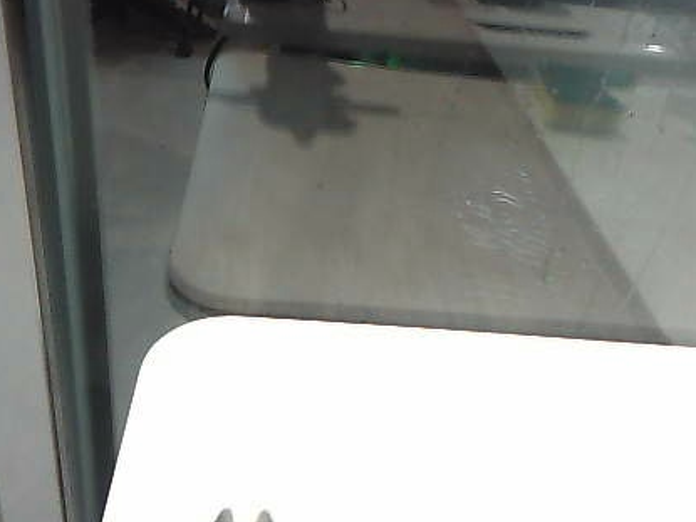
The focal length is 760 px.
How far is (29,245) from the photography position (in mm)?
348

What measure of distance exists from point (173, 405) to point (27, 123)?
153 mm

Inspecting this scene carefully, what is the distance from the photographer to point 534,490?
369 mm

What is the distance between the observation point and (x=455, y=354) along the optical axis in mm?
443

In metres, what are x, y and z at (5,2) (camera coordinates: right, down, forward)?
(-0.134, -0.101, 0.291)

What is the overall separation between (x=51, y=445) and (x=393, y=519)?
0.640ft

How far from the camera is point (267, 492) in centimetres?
34.6

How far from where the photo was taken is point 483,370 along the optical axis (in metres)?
0.436

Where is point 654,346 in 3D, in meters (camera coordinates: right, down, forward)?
(0.186, 0.052, 0.473)

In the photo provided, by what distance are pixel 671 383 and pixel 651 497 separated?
0.307 feet

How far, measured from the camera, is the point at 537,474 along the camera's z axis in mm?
377

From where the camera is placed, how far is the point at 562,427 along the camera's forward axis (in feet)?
1.333

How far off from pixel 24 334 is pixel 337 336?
0.556 ft

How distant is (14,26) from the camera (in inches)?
11.83
